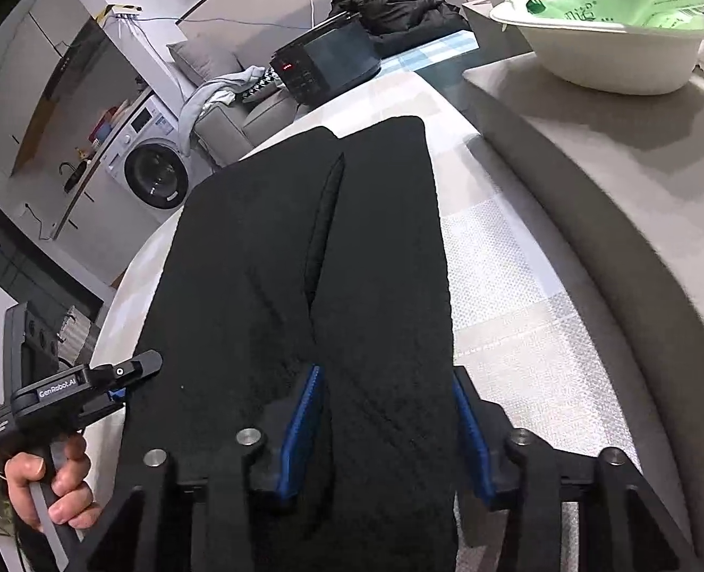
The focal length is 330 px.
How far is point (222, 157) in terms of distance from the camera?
1702mm

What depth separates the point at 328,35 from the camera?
2.424 ft

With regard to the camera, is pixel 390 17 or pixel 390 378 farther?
pixel 390 17

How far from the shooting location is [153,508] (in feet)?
0.16

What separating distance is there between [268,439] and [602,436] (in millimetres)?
123

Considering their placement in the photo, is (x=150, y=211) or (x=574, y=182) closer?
(x=574, y=182)

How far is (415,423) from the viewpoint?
118 mm

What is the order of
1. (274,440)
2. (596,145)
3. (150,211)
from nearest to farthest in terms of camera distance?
(274,440) < (596,145) < (150,211)

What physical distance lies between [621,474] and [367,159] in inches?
11.00

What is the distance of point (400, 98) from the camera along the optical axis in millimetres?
384

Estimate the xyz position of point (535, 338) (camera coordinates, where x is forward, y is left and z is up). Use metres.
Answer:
(0.133, -0.084, -0.024)

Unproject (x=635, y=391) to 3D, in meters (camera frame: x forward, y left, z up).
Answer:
(0.092, -0.117, -0.043)

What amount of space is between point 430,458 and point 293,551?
2.88 inches

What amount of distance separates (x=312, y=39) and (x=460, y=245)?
35.46 inches

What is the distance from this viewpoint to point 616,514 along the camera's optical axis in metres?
0.04

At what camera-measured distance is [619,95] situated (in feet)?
0.38

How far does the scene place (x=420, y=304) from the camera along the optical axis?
159 mm

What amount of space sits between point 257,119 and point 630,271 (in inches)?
72.60

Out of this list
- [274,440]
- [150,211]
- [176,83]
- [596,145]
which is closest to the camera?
[274,440]

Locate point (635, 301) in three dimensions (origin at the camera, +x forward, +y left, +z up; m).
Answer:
(0.093, -0.112, -0.005)

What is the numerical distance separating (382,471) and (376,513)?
0.058 feet

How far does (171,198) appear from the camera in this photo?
83.07 inches

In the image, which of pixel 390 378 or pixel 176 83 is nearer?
pixel 390 378
